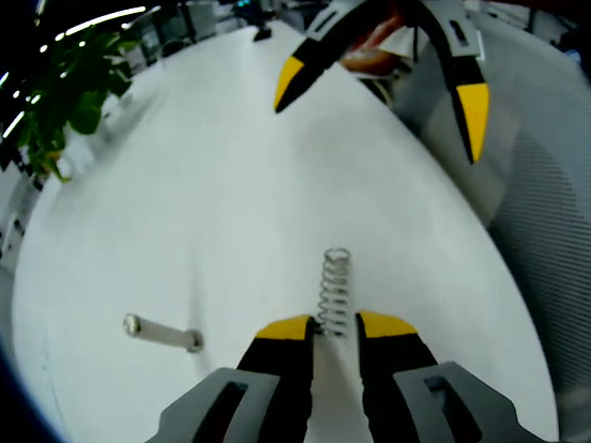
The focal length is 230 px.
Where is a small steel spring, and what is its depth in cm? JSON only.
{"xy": [334, 288], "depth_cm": 12.9}
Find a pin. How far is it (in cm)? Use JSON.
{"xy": [164, 331], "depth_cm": 8.3}
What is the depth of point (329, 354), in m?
0.108
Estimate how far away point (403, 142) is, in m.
0.207
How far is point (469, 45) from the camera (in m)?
0.097
